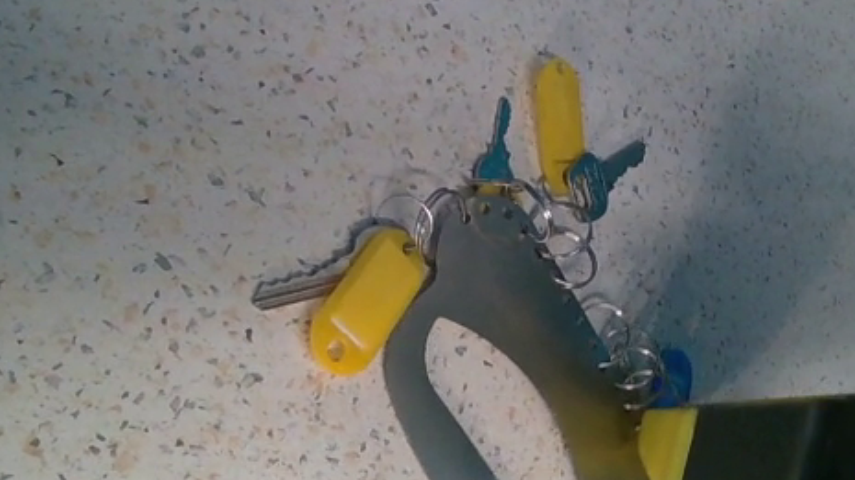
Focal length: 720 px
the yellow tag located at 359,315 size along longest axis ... 45 mm
